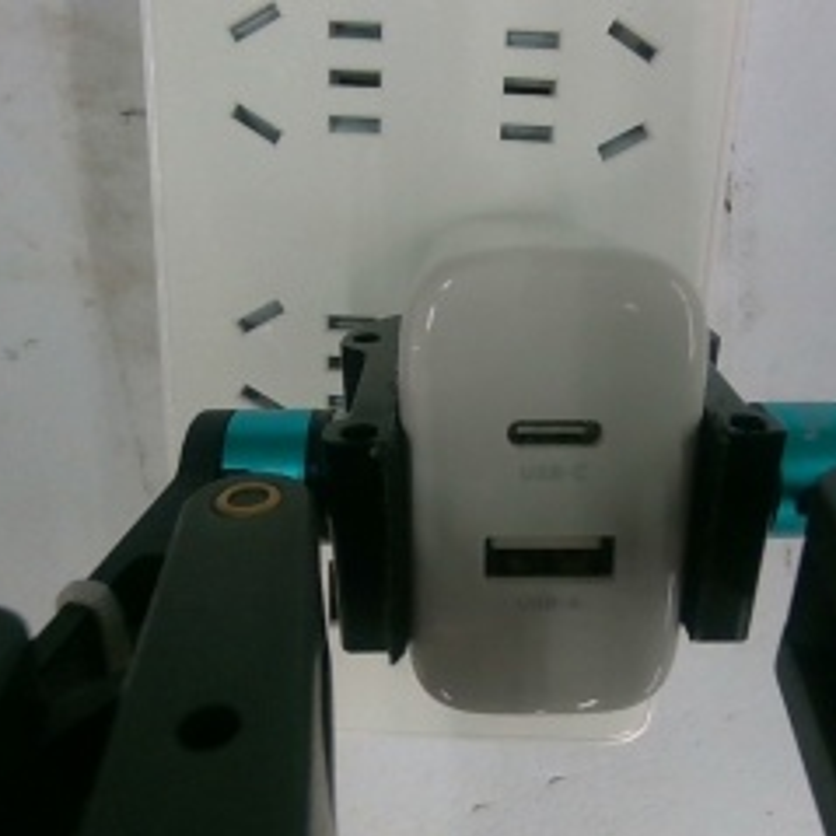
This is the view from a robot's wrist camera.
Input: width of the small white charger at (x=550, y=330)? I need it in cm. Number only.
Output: 3.0
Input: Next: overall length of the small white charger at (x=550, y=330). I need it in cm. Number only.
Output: 5.4
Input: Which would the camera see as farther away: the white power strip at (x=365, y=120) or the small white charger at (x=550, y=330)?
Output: white power strip
